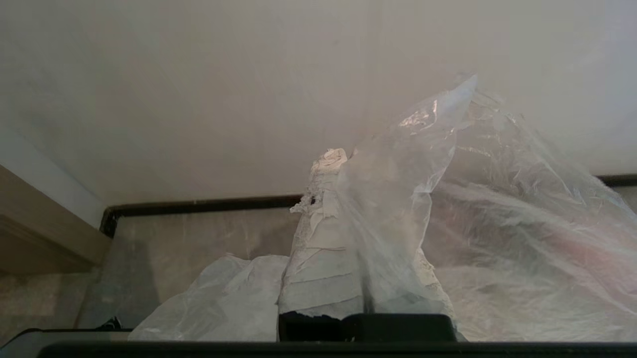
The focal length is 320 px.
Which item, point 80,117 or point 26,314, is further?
point 26,314

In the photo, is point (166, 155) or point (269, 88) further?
point (166, 155)

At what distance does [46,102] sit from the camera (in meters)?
0.535

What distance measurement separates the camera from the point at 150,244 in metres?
0.803

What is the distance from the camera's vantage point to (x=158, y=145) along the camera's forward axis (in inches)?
25.17

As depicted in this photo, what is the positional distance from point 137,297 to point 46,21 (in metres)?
0.570

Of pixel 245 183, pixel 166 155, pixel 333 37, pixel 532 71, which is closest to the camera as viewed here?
pixel 333 37

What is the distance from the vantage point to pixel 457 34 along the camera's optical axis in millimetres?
471

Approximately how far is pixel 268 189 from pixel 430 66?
1.518 ft

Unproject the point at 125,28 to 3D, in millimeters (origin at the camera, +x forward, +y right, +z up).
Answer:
(436, -265, 209)

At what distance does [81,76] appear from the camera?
49.6 centimetres

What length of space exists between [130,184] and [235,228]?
26.4 centimetres

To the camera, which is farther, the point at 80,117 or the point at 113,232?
the point at 113,232

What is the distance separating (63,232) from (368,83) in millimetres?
688

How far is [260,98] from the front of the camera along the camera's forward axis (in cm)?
55.0

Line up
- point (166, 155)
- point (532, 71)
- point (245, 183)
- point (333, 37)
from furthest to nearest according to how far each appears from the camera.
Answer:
point (245, 183) > point (166, 155) > point (532, 71) > point (333, 37)

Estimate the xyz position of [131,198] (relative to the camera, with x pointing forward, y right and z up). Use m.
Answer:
(0.804, -0.471, -0.044)

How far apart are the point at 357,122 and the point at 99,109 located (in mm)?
457

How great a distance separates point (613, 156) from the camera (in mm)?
759

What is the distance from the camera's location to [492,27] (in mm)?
465

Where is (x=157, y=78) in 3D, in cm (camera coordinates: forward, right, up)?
(50.6, -25.6, 16.1)

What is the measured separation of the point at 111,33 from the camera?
0.440 meters

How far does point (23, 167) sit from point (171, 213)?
319 millimetres
